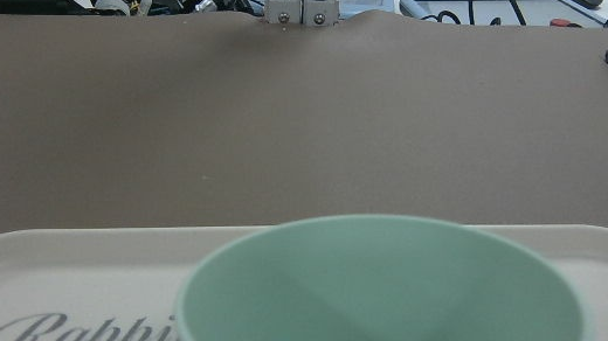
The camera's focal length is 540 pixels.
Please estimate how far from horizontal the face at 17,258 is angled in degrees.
41
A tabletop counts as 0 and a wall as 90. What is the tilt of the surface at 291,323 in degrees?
46
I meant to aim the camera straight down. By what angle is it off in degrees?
57
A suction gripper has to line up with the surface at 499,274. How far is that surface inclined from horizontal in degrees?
49
